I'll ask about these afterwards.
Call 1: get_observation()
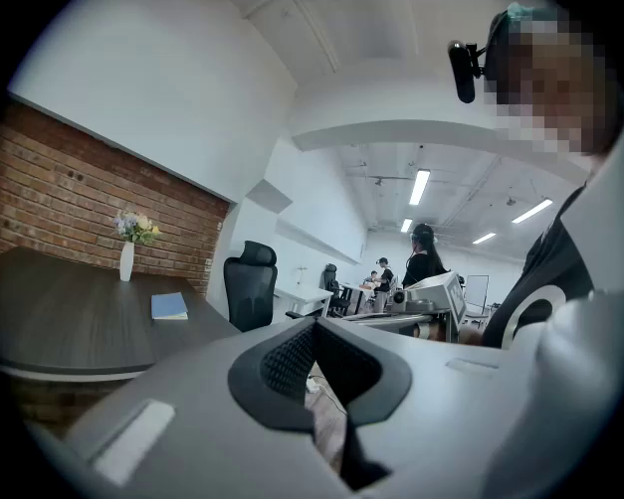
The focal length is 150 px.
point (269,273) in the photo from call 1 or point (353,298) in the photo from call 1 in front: point (269,273) in the photo from call 1
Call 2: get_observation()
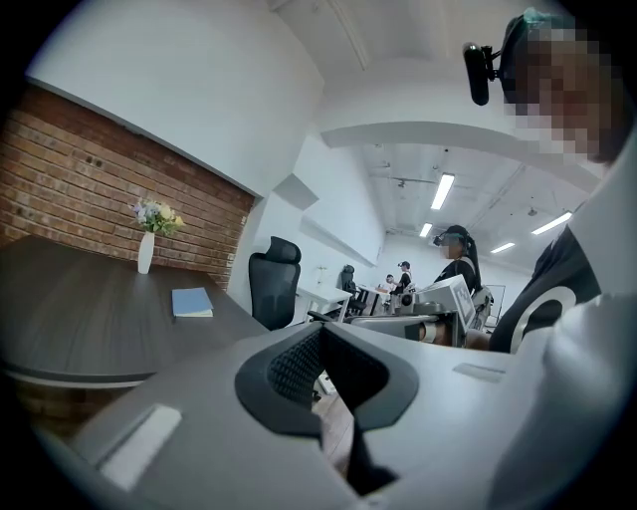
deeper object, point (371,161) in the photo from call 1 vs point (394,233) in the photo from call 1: point (394,233) in the photo from call 1
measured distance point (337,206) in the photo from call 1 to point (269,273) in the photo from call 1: 2.09 metres
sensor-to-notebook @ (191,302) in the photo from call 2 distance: 0.47 metres
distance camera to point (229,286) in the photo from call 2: 1.07 metres
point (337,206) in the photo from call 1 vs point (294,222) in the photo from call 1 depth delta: 1.08 metres
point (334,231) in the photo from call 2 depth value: 2.10 metres
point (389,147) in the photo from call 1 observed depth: 2.09 metres
